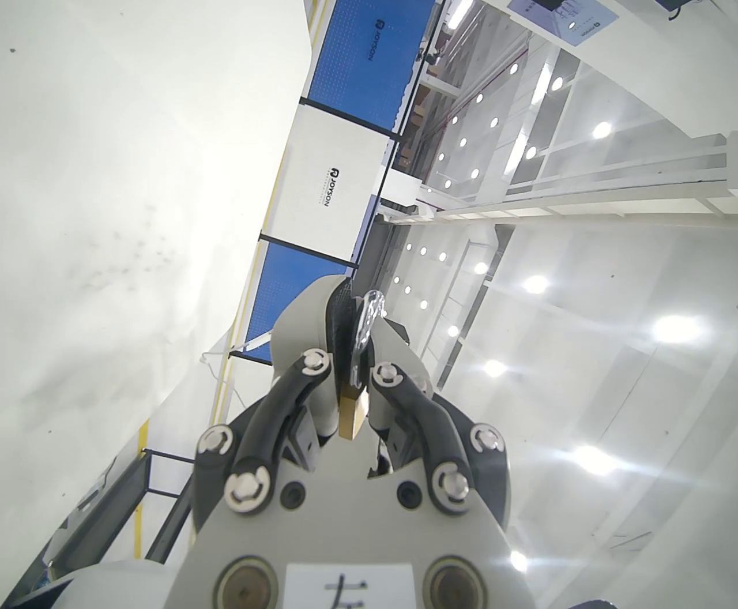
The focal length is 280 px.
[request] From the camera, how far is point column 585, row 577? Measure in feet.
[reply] Roughly 10.4 ft from the viewpoint.
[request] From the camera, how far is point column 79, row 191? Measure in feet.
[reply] Roughly 0.5 ft from the viewpoint.
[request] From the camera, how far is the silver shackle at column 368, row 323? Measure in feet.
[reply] Roughly 0.4 ft from the viewpoint.
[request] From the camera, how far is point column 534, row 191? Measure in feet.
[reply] Roughly 13.9 ft from the viewpoint.
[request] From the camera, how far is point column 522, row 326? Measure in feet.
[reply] Roughly 14.3 ft from the viewpoint.
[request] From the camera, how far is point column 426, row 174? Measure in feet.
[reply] Roughly 21.7 ft from the viewpoint.
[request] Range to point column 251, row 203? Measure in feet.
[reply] Roughly 1.5 ft.
